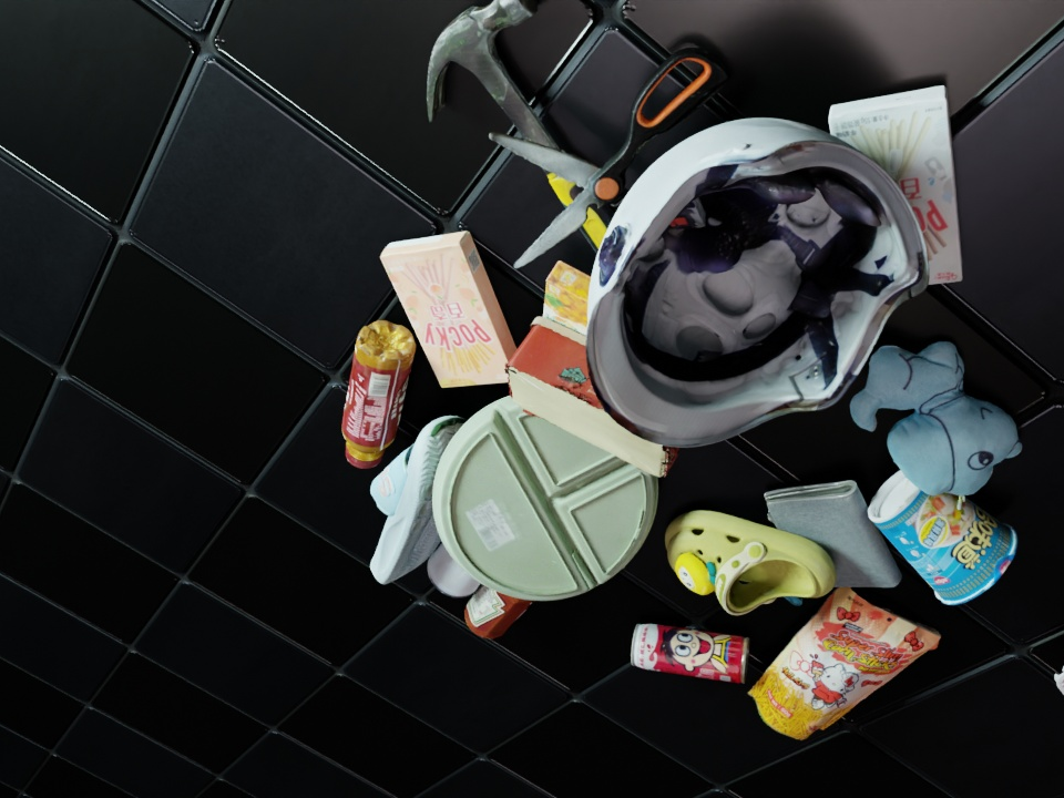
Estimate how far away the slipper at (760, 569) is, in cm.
103.5
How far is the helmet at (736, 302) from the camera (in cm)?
76.7
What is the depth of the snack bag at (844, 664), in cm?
114.4
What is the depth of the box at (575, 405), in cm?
92.3
